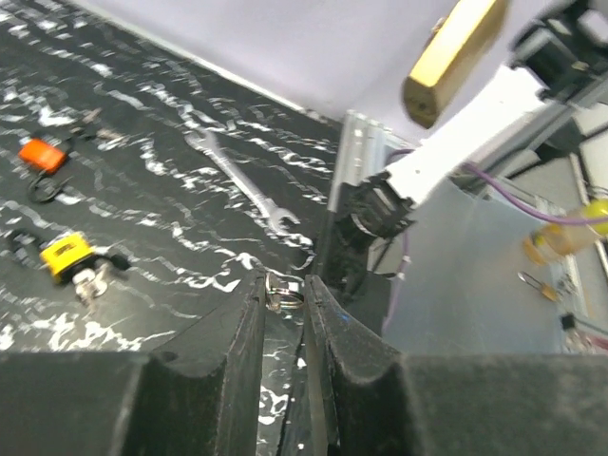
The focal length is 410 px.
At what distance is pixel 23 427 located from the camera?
0.029 meters

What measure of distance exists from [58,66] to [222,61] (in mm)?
274

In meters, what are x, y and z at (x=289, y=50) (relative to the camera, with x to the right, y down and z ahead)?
(-0.027, -0.315, 0.731)

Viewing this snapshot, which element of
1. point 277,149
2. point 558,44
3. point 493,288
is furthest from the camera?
point 493,288

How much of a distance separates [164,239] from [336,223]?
26.0cm

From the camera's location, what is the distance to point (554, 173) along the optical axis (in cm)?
269.6

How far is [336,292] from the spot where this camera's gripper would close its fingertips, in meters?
0.466

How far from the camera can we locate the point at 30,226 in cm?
46.9

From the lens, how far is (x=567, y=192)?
8.676ft

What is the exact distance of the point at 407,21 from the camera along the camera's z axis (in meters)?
0.660

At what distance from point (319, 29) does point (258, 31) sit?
106 millimetres

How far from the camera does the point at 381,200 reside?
1.806ft

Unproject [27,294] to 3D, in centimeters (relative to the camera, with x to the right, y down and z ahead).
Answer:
(-30.3, 7.2, 43.3)

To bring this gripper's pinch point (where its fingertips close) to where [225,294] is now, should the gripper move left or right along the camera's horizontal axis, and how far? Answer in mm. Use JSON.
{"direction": "left", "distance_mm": 95}

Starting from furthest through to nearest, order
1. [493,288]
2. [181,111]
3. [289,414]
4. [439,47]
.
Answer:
[493,288]
[181,111]
[289,414]
[439,47]

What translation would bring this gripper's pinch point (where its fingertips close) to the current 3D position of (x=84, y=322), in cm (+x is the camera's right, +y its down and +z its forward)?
(-23.7, 8.6, 29.6)

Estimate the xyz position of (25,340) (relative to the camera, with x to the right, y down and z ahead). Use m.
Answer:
(-0.291, 0.117, 0.412)

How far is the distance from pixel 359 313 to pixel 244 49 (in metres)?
0.504

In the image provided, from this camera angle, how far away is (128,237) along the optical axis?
51.5cm

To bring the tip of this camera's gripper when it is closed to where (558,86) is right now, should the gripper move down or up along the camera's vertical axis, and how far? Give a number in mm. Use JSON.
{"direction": "up", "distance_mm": 164}

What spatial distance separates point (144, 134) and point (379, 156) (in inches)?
17.05

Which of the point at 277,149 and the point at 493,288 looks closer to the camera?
the point at 277,149

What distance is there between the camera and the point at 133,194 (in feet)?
1.792

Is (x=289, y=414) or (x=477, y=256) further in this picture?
(x=477, y=256)

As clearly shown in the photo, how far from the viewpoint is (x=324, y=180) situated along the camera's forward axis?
2.331 feet

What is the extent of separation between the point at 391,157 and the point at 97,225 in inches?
21.66

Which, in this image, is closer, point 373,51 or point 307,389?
point 307,389
